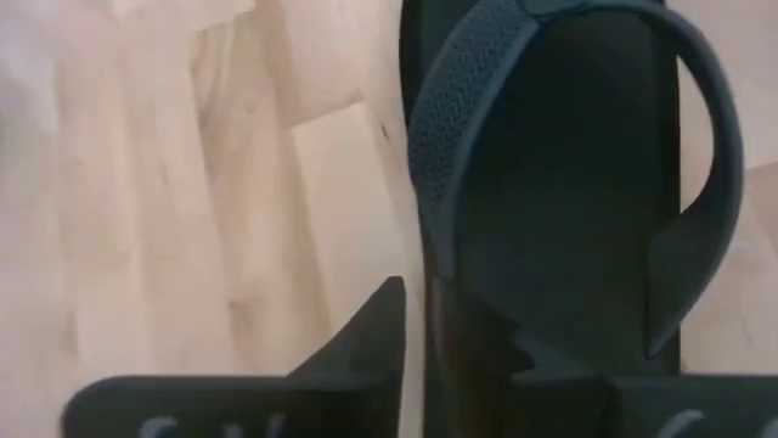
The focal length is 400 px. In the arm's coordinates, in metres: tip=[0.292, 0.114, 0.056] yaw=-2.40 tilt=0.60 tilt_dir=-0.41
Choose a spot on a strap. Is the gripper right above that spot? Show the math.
Strap: at (499, 28)
Going straight down, the gripper lands at: (453, 291)
Offset right in the picture: about 0.023 m
Offset up in the picture: about 0.071 m
Picture right, in the arm's axes = (cos(yaw), sin(yaw)) = (cos(-2.40), sin(-2.40)) = (-0.737, -0.675)
Picture up, in the arm's axes = (-sin(yaw), cos(yaw)) = (0.675, -0.737)
Move = offset right * picture right + offset up * picture up = 0.023 * (-0.737, -0.675) + 0.071 * (0.675, -0.737) = (0.031, -0.068) m
Goal = tip + move = (0.292, 0.114) + (0.031, -0.068) = (0.323, 0.046) m
Distance to move = sqrt(0.031^2 + (-0.068)^2) = 0.075 m
Lined up (within 0.02 m)? 0.075 >= 0.02, so no
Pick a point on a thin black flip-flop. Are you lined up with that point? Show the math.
Thin black flip-flop: at (568, 251)
Going straight down, the gripper lands at: (453, 291)
Offset right in the picture: about 0.047 m
Offset up in the picture: about 0.015 m
Picture right, in the arm's axes = (cos(yaw), sin(yaw)) = (cos(-2.40), sin(-2.40)) = (-0.737, -0.675)
Picture up, in the arm's axes = (-sin(yaw), cos(yaw)) = (0.675, -0.737)
Move = offset right * picture right + offset up * picture up = 0.047 * (-0.737, -0.675) + 0.015 * (0.675, -0.737) = (-0.025, -0.043) m
Goal = tip + move = (0.292, 0.114) + (-0.025, -0.043) = (0.267, 0.071) m
Distance to move = sqrt((-0.025)^2 + (-0.043)^2) = 0.050 m
Lined up (within 0.02 m)? 0.050 >= 0.02, so no
